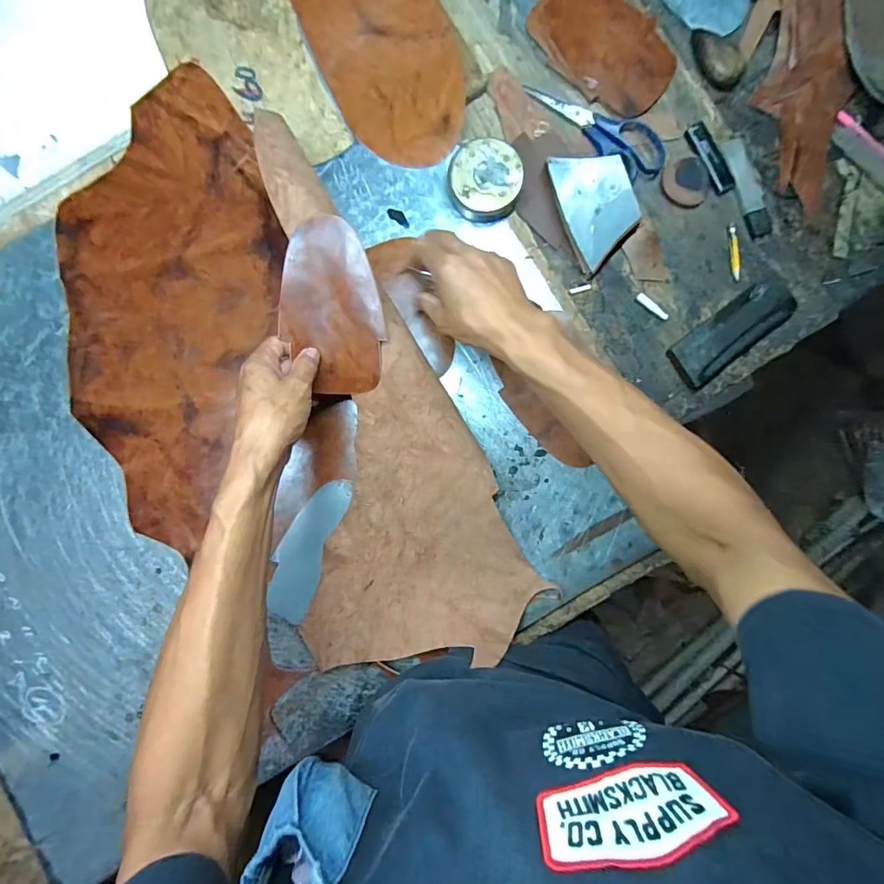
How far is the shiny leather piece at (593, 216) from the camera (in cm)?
49.0
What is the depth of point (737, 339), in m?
0.49
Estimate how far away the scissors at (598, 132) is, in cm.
49.9
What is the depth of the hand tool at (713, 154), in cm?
50.5
